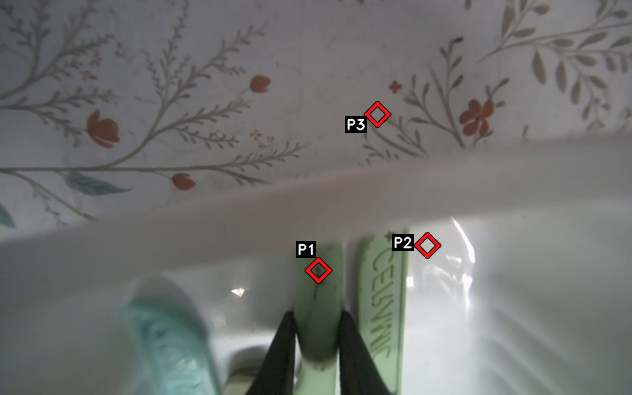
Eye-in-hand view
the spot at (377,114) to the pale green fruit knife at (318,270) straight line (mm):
58
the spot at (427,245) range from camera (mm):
88
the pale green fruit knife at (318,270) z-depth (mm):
84
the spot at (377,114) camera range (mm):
80
